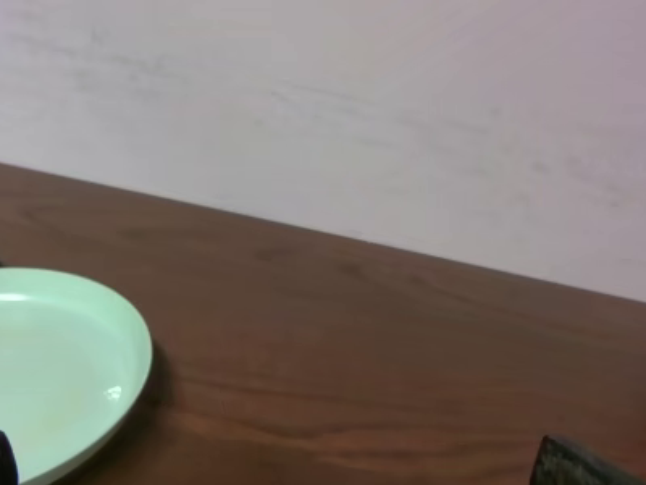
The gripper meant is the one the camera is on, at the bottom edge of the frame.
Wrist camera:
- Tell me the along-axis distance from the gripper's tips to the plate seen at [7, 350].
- 19.7 cm
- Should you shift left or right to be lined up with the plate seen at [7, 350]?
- left
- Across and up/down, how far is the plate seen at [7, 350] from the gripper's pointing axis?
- 15.7 cm to the left and 9.3 cm down
